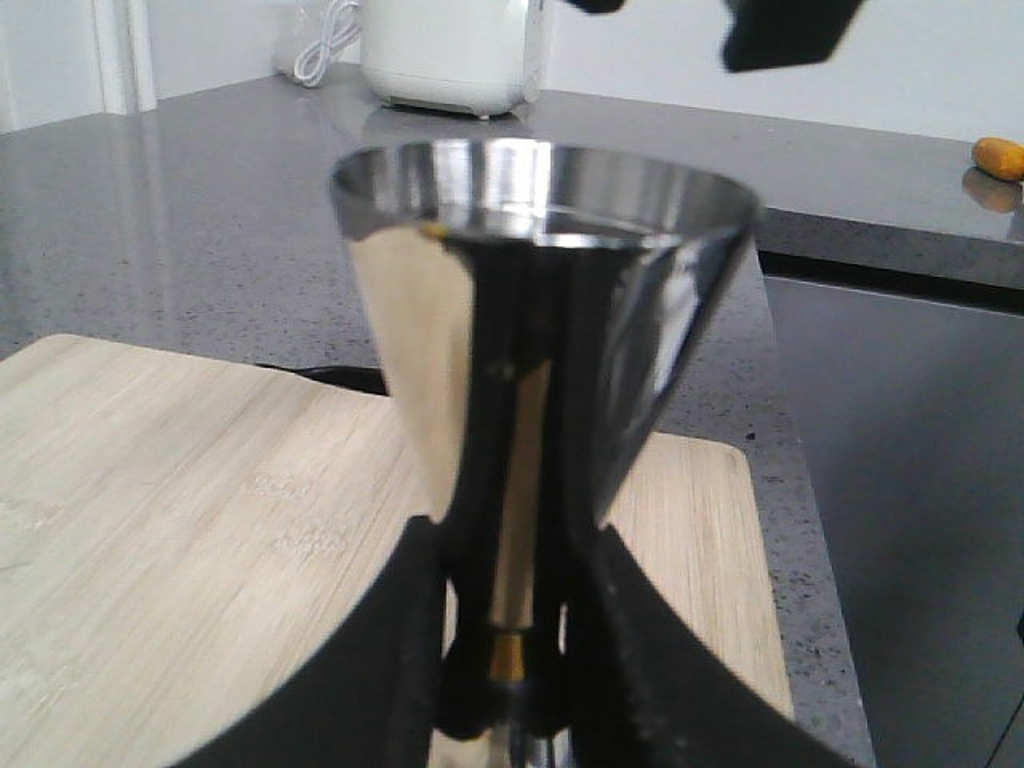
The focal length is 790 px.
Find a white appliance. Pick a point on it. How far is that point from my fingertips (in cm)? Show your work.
Where the fingertips would meet: at (510, 575), depth ≈ 11.6 cm
White appliance: at (468, 56), depth ≈ 89.2 cm
Ahead = object depth - fingertip depth = 89.2 - 11.6 = 77.6 cm
Right of the fingertips ≈ -5.0 cm
Down from the fingertips ≈ -36.5 cm
Straight-line distance = √(ahead² + right² + down²) = √(77.6² + (-5.0)² + (-36.5)²) = 85.9 cm
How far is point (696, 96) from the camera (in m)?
1.187
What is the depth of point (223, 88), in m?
0.968
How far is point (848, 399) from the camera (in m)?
0.743
